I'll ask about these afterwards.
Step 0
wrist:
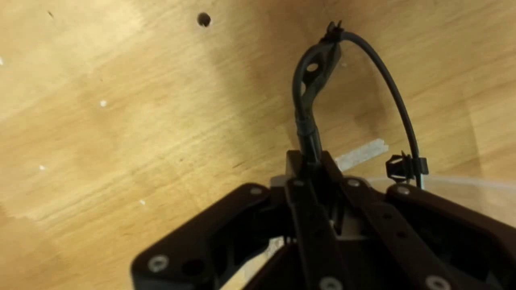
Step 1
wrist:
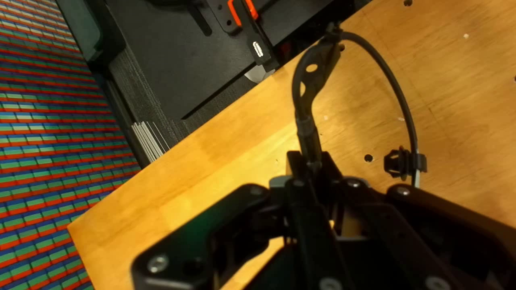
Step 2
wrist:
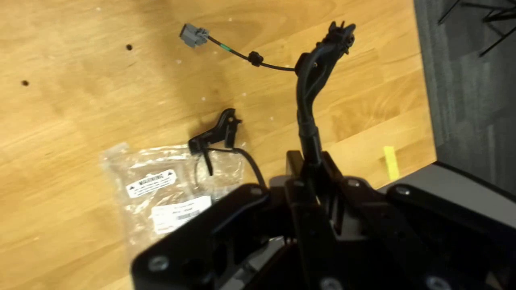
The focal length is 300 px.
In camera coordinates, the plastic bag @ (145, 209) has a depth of 54cm.
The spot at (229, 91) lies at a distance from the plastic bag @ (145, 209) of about 26cm.
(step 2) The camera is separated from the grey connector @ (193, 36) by 48cm.
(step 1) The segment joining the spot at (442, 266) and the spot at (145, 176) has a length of 47cm.
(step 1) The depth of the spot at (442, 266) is 7cm.
